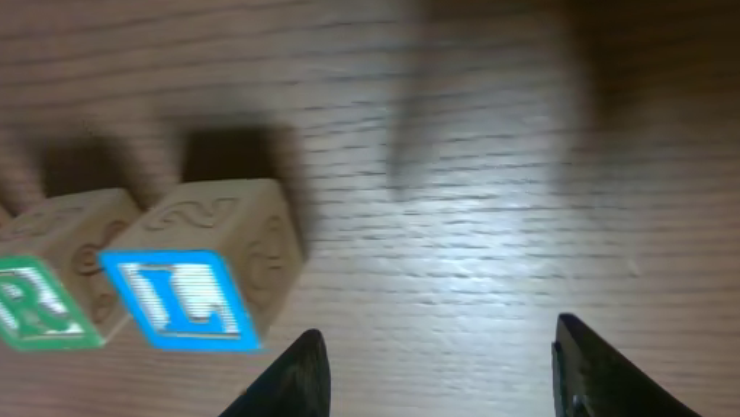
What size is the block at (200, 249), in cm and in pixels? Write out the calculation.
Physical span ≈ 4.1 cm
Edge pixels: (200, 182), (200, 349)
Span in pixels = 349 − 182 = 167 px
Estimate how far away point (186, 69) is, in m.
0.11
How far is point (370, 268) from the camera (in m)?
0.13
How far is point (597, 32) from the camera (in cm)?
9.2
